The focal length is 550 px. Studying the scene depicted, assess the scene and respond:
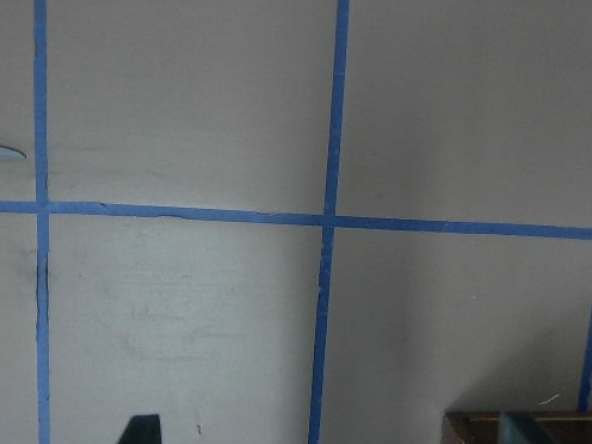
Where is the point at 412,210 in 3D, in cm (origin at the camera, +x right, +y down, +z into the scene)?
(9.9, -1.0, 47.3)

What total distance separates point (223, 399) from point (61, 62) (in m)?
0.318

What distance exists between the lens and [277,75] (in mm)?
454

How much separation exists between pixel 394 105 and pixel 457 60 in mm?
63

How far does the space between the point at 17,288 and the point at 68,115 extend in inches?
6.14

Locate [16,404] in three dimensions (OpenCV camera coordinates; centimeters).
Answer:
(-25.0, 16.3, 48.6)

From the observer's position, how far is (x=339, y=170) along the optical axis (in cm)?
46.6

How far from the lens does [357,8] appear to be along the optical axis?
448 millimetres

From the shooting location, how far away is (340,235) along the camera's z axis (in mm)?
474

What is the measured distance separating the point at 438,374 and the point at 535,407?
9.5 centimetres

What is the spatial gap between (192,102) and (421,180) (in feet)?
0.665

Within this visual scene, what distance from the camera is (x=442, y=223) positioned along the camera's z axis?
0.476 meters

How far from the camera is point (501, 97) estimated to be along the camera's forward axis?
462mm

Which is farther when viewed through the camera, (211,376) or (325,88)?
(211,376)

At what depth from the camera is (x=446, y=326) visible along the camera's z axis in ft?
1.603

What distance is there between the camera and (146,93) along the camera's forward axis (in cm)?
45.2

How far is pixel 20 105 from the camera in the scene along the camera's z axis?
450 millimetres

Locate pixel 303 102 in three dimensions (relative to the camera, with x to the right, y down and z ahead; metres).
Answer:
(0.006, -0.099, 0.457)

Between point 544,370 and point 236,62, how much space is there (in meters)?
0.381
